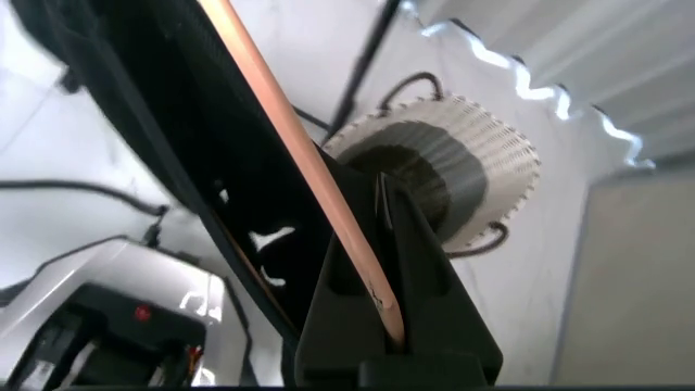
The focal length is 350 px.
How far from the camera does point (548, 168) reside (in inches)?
51.38

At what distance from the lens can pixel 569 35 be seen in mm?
1094

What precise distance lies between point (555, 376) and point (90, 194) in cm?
153.2

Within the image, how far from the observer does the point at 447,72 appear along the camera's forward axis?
50.10 inches

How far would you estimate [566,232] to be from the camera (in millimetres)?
1285

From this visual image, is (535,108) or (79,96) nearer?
(79,96)

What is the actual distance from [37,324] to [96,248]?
168 mm

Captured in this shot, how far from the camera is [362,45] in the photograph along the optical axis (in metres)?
1.213

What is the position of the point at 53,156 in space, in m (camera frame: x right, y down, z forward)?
(-0.797, -0.106, 0.954)

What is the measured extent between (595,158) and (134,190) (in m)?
1.622

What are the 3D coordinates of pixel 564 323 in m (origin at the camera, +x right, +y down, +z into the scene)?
(0.756, 0.439, 1.200)

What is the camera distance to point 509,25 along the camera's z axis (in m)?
1.166

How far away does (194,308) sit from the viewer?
0.739 m

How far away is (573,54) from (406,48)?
0.537m

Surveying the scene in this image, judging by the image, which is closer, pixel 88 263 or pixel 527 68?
pixel 88 263

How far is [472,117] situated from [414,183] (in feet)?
1.143

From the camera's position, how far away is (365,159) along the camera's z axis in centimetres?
103.7

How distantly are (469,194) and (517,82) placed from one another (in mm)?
666

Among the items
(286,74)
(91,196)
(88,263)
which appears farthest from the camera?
(286,74)

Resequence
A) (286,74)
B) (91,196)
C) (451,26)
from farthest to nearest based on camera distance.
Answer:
(451,26) → (286,74) → (91,196)

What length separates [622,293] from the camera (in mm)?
1068

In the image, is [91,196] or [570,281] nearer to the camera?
[91,196]

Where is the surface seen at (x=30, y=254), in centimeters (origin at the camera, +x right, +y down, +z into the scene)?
(-80.4, 15.1, 89.2)
